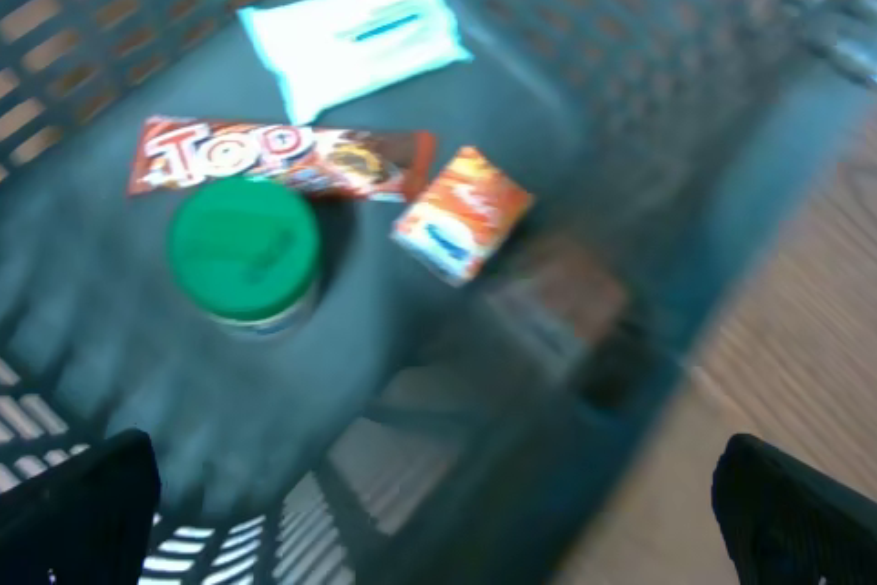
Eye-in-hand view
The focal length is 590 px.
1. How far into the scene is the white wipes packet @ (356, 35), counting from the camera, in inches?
It's roughly 15.1 inches from the lens.
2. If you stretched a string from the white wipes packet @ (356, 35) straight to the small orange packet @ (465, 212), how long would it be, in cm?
Looks like 14.0 centimetres.
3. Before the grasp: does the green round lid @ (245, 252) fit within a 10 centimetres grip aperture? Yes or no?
Yes.
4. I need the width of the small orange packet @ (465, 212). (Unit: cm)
Just about 7.4 centimetres.
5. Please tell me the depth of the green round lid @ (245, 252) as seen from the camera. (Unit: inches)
10.5 inches, roughly.
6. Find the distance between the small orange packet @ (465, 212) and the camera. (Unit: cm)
It's 34.9 centimetres away.
